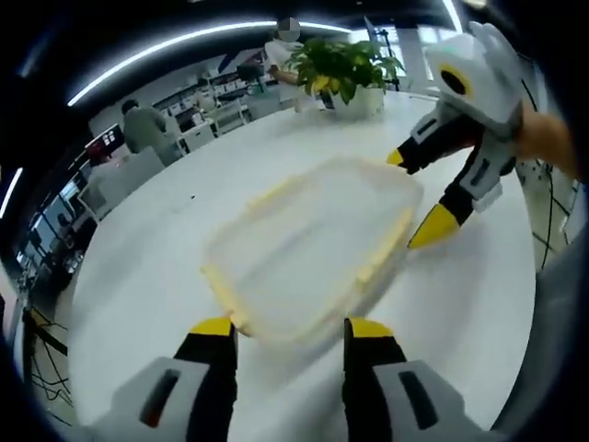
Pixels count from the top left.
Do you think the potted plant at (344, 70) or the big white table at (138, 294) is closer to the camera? big white table
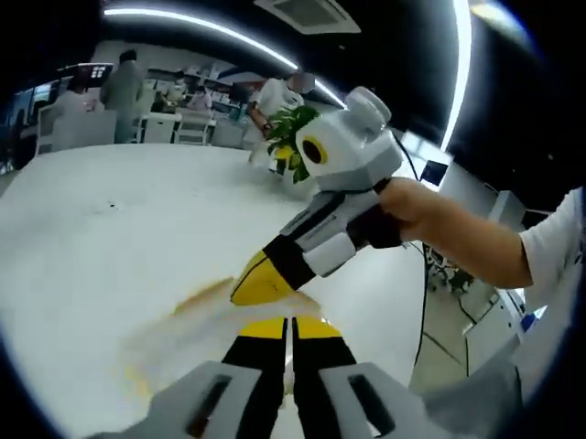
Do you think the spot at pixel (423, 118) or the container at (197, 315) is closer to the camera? container at (197, 315)
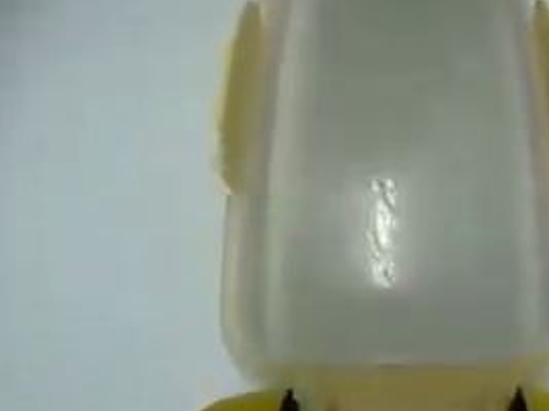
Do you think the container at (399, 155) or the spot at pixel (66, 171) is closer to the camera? container at (399, 155)
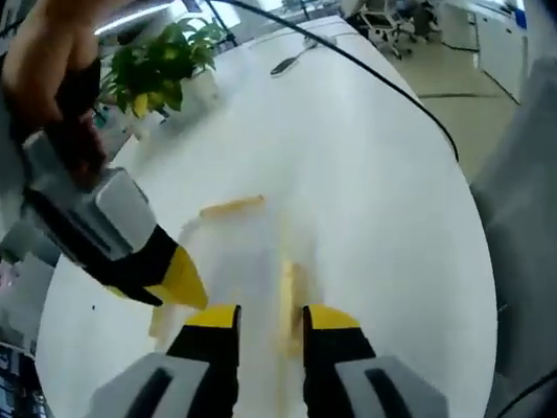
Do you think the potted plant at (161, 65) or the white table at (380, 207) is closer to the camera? white table
